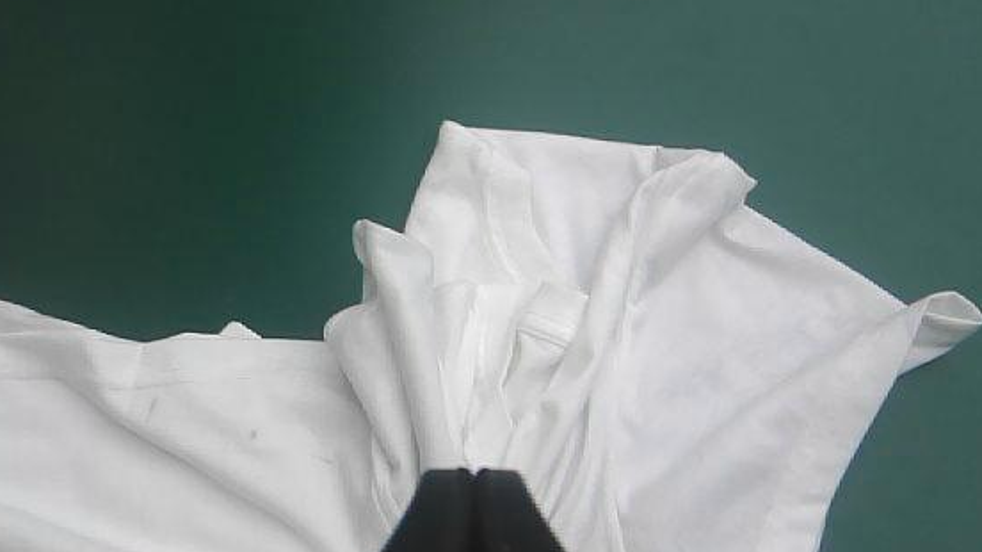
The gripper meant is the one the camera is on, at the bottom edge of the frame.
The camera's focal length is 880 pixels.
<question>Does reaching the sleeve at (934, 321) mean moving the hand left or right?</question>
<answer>Right</answer>
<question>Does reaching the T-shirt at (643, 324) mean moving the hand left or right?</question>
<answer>Right</answer>
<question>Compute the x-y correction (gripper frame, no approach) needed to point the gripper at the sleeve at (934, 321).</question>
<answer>20.7 cm to the right / 7.4 cm down</answer>
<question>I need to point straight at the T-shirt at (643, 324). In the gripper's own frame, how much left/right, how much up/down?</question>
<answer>8.3 cm to the right / 8.4 cm down</answer>
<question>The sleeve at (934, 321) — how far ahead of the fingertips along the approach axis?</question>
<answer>26.2 cm</answer>
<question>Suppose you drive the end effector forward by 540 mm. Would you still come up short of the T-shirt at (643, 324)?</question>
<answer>No</answer>
